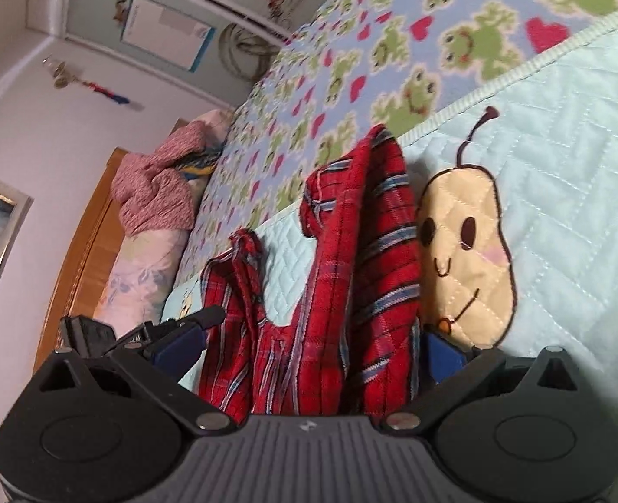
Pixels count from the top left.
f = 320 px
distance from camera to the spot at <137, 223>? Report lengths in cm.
Close to 105.6 cm.

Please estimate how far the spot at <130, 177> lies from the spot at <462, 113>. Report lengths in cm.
Straight line: 119.7 cm.

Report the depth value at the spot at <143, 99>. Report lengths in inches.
66.7 in or so.

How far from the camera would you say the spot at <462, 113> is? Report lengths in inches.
I'd say 8.0 in.

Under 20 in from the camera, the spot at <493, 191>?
Yep

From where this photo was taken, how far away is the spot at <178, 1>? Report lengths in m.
1.332 m or so.

